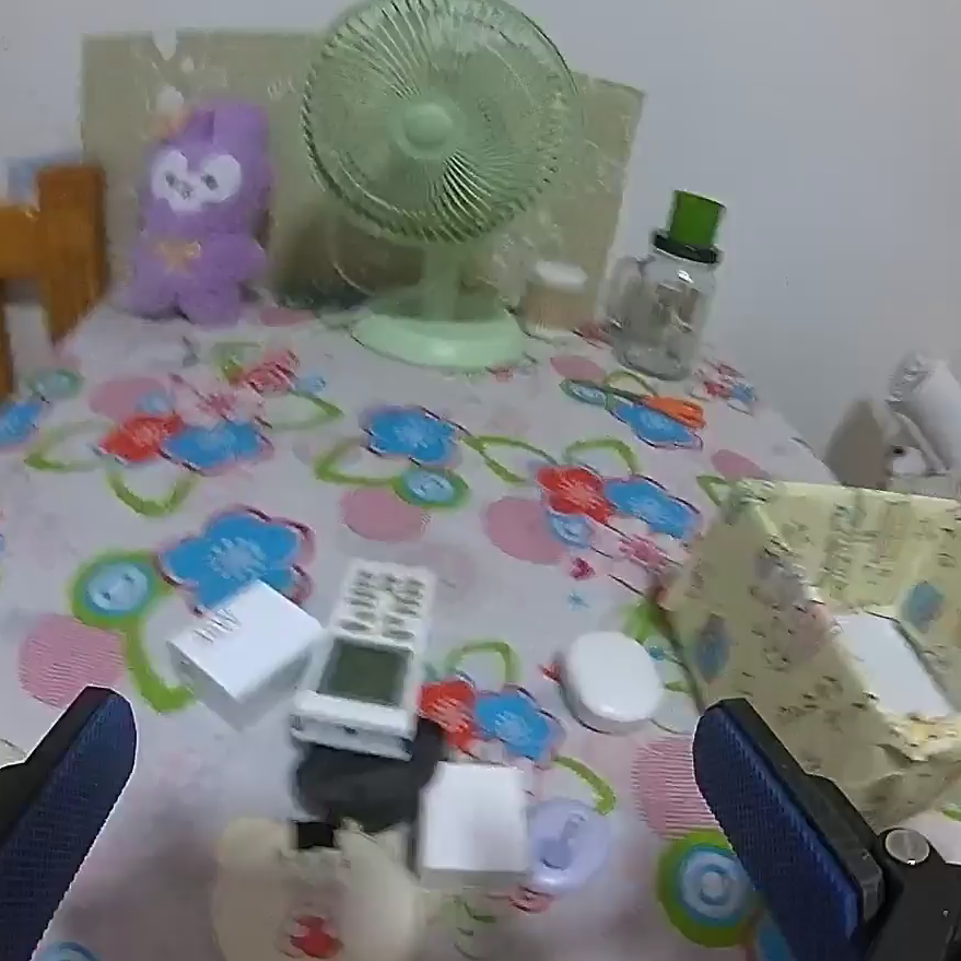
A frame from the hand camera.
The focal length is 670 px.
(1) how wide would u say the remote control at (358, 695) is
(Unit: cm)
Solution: around 4 centimetres
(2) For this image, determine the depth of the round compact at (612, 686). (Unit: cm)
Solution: around 29 centimetres
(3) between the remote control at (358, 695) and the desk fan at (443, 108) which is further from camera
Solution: the desk fan
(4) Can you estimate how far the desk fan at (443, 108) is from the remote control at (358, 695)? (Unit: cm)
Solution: around 40 centimetres
